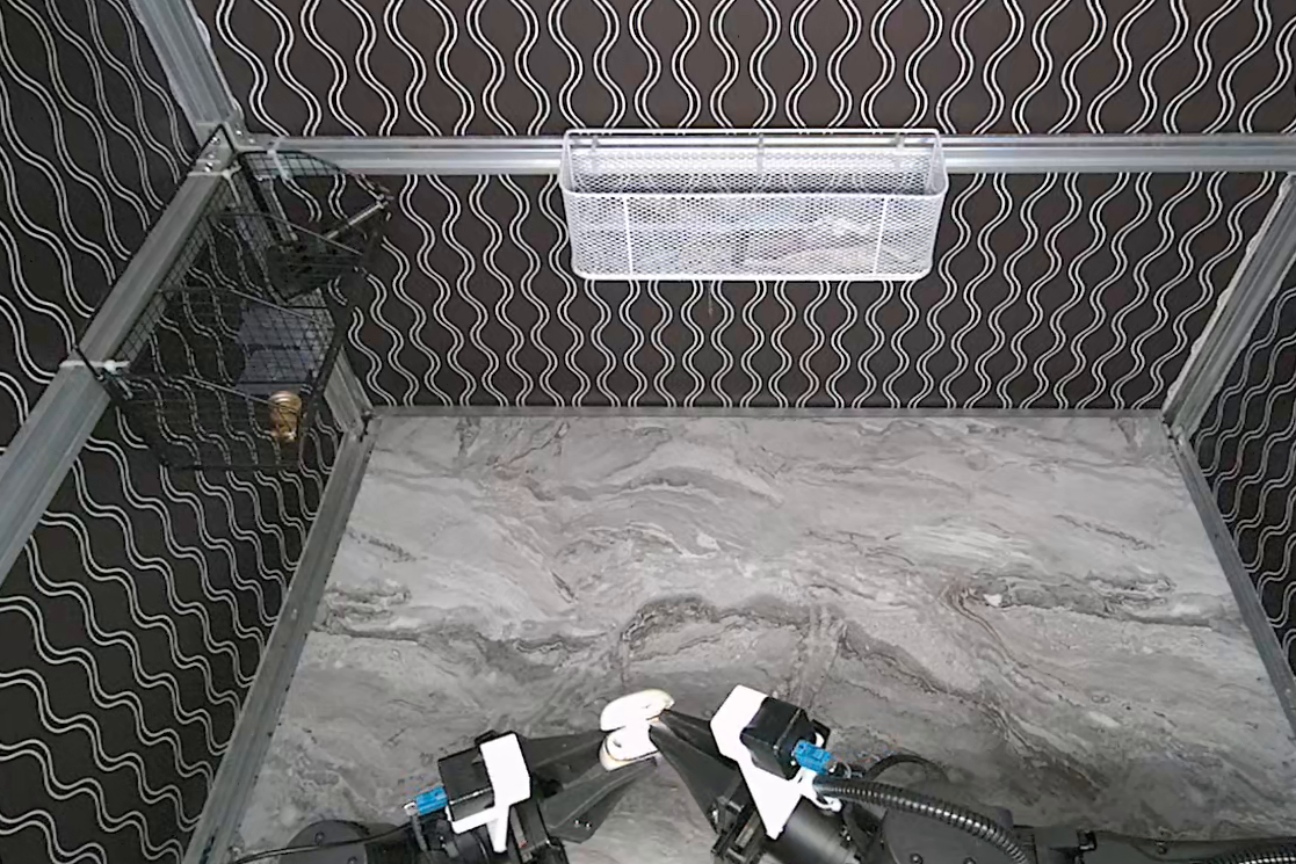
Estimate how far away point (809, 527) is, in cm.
110.5
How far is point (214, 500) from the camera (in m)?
0.94
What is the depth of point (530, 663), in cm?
98.5
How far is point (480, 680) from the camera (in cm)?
97.3
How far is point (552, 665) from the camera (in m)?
0.98
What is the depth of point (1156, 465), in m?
1.17
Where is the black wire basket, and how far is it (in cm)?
(252, 287), 101.8 cm
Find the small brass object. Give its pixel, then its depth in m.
(286, 405), 0.834 m
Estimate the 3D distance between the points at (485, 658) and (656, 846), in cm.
29.1
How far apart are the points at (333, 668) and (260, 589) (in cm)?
14.4
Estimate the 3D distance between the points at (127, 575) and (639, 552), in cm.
52.7
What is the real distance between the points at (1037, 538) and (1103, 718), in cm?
24.4
